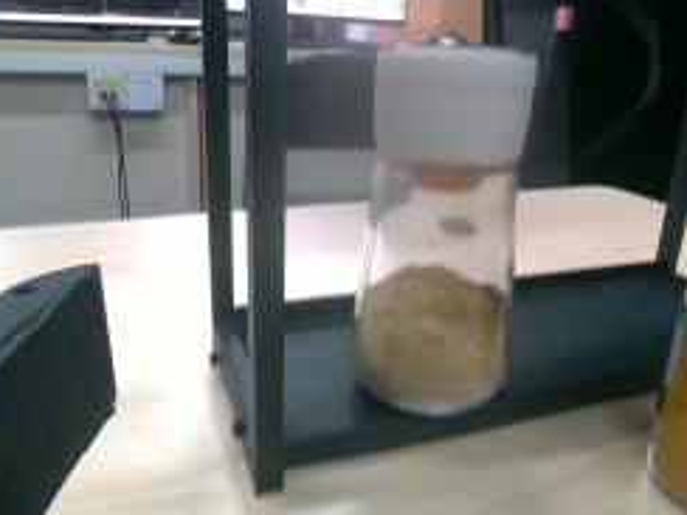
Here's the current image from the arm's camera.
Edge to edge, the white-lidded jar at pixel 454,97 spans 6 centimeters.
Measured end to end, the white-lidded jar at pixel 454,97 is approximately 15 centimeters.
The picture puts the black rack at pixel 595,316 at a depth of 37 centimeters.
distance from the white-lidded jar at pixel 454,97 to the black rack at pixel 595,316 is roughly 21 centimeters
